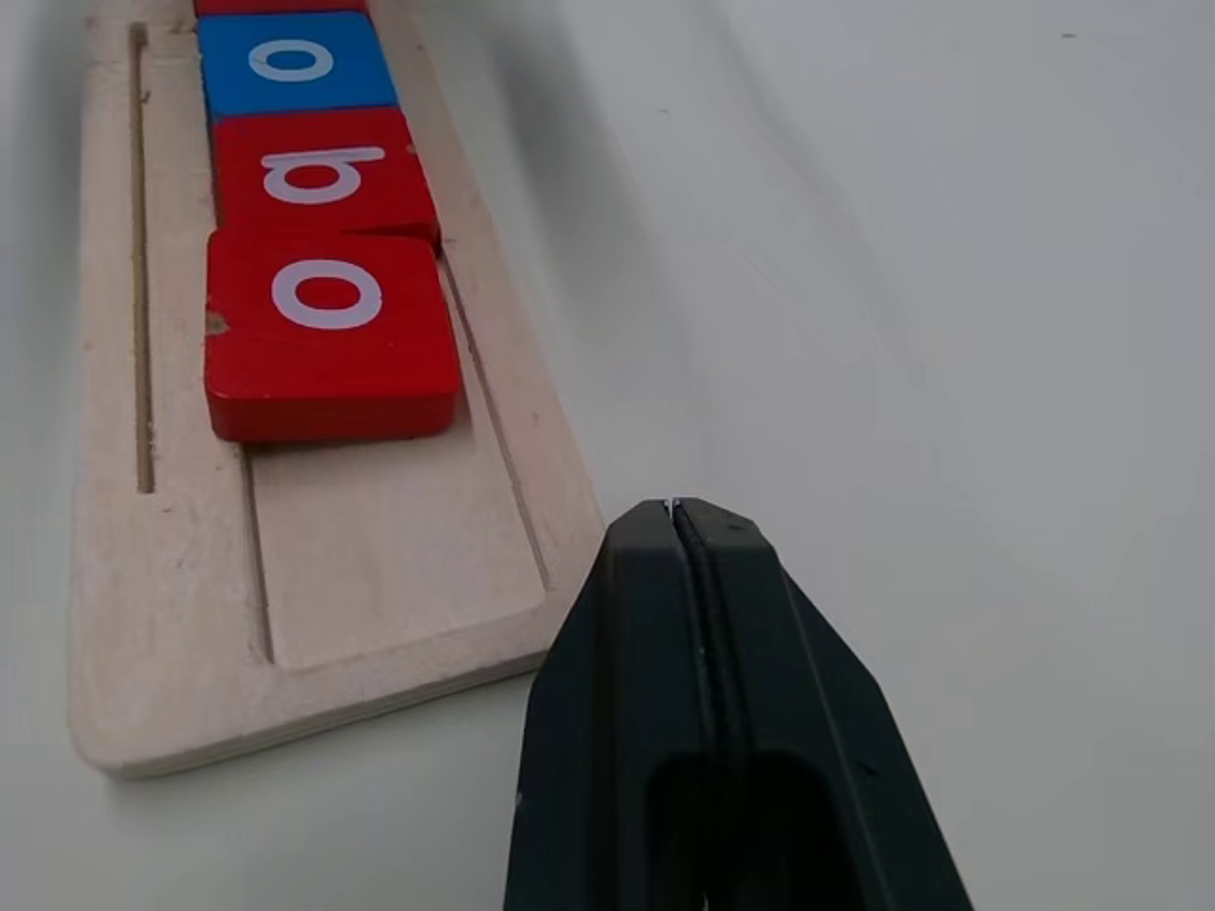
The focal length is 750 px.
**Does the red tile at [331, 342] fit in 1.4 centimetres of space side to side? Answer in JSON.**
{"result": false}

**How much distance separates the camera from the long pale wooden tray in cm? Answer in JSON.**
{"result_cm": 9.7}

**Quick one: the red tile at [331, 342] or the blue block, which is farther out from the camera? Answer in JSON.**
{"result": "blue block"}

